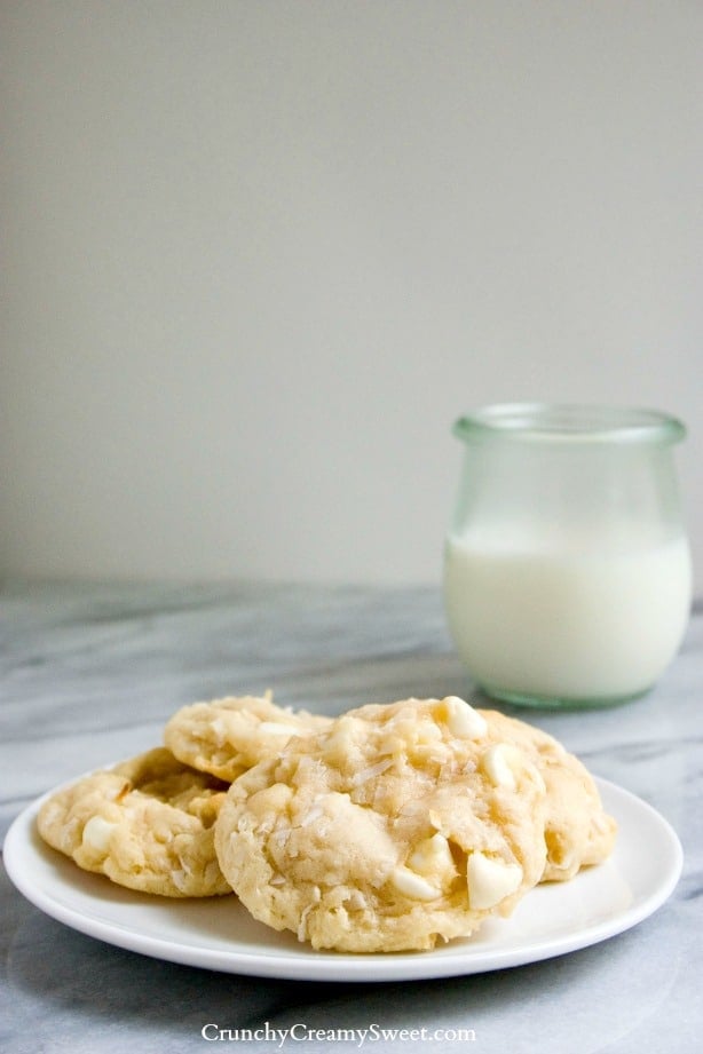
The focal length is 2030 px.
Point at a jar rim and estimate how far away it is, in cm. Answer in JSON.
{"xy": [569, 424], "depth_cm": 63.0}
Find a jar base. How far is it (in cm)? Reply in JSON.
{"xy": [559, 699], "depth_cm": 59.7}
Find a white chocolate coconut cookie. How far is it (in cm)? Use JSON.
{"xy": [385, 830], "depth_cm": 42.2}
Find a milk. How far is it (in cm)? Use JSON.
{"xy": [566, 612], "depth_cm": 58.7}
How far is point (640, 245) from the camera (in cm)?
72.7
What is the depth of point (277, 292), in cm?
75.6
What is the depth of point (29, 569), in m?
0.804
